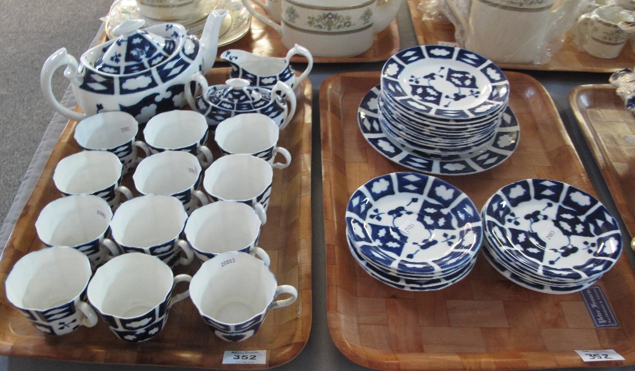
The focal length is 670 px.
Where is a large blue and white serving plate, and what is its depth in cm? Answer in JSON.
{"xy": [436, 162], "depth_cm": 87.6}
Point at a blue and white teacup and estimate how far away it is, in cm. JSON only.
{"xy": [237, 294], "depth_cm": 72.7}
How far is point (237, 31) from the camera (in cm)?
112.1
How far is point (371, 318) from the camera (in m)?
0.730
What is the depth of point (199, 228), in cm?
76.1
